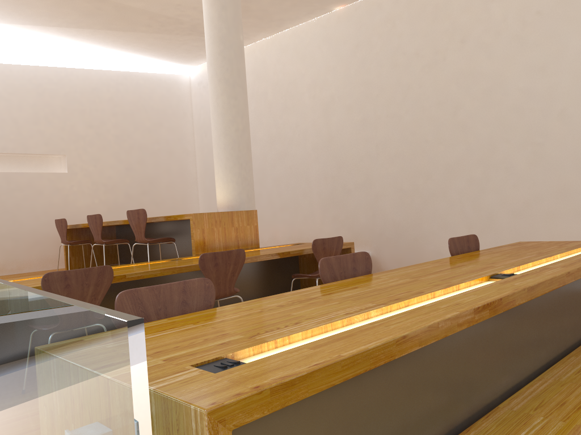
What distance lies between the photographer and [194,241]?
14.8 ft

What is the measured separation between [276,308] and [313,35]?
580 cm

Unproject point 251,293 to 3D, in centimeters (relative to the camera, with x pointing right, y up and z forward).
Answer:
(-38, -74, 486)

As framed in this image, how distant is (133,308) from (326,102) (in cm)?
539

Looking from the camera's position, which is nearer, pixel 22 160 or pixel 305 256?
pixel 305 256

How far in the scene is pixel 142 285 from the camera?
13.4 ft

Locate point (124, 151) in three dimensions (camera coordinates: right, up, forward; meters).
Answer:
(-2.63, 1.05, 7.97)

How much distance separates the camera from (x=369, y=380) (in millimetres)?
1107

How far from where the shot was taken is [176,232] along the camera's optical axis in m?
6.08

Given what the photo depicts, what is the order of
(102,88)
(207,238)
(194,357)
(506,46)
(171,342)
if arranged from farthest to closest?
(102,88)
(506,46)
(207,238)
(171,342)
(194,357)

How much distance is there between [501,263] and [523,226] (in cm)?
281

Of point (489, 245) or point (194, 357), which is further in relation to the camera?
point (489, 245)

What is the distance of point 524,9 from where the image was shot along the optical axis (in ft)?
15.7

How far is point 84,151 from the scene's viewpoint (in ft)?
24.7

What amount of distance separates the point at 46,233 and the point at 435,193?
208 inches

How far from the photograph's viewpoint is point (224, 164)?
17.9 ft

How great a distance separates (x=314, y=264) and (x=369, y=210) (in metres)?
1.41

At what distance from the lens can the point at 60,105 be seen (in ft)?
24.0

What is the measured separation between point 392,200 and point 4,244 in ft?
16.8

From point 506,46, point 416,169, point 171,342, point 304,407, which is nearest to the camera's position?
point 304,407

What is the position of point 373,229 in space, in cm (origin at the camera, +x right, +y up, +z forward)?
(102, -15, 620)

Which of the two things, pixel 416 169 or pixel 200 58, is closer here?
pixel 416 169

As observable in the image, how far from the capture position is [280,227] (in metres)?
7.41
